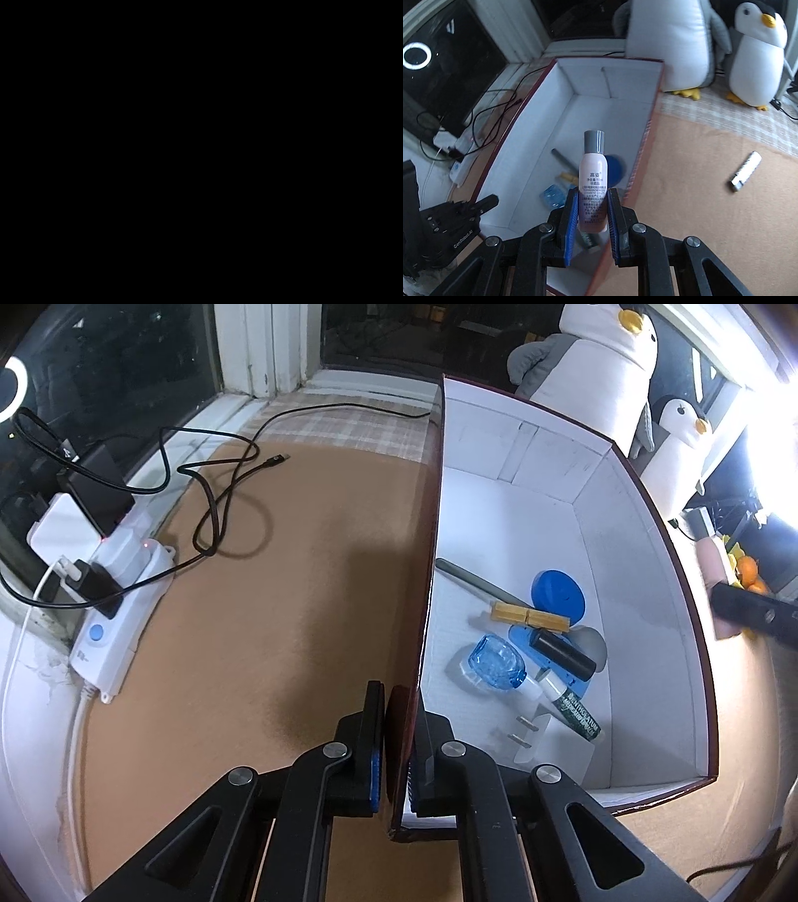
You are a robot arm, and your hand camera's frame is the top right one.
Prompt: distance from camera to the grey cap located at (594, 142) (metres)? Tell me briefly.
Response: Its depth is about 0.122m.

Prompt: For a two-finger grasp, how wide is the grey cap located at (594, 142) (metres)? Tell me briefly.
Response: Around 0.014m across.

